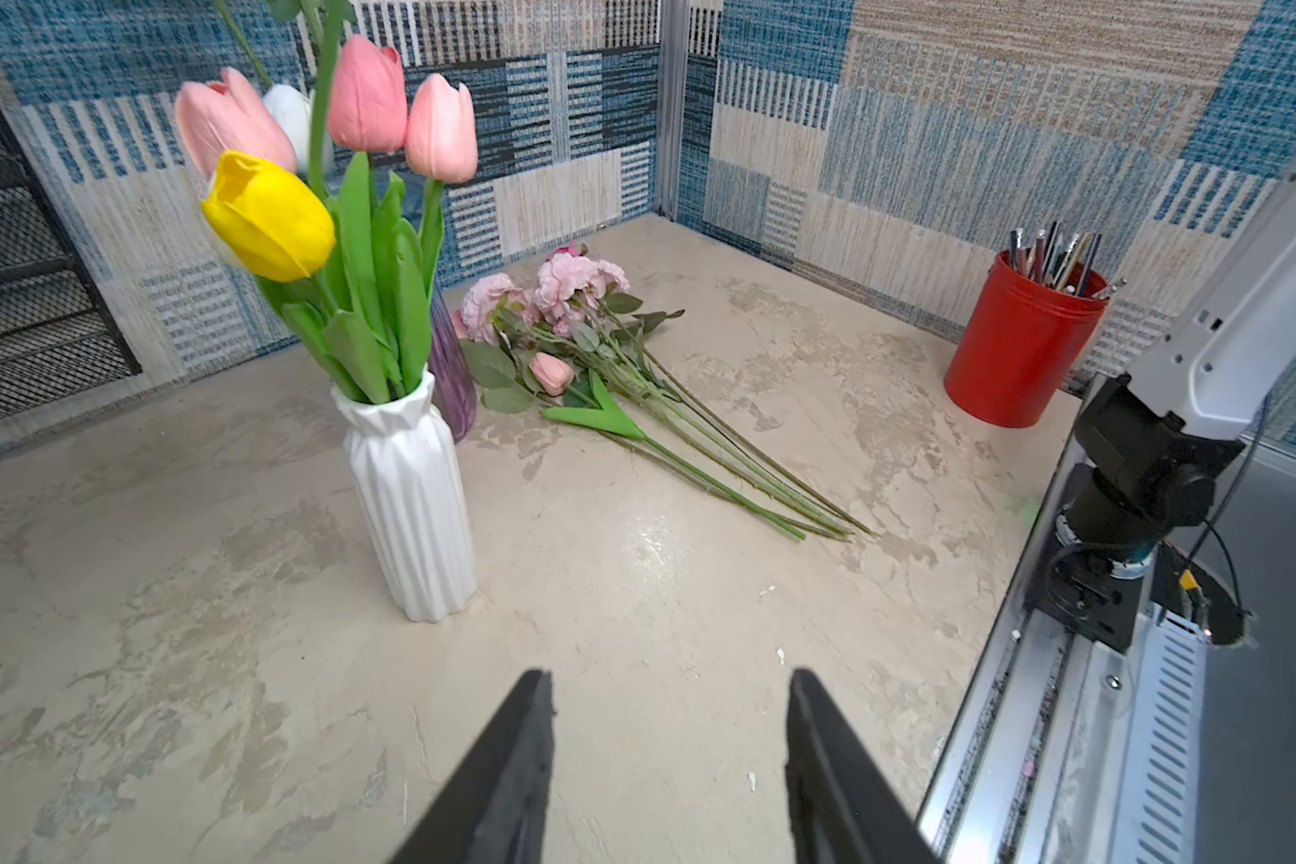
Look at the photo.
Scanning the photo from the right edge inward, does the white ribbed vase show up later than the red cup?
yes
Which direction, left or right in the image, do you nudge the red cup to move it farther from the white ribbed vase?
right
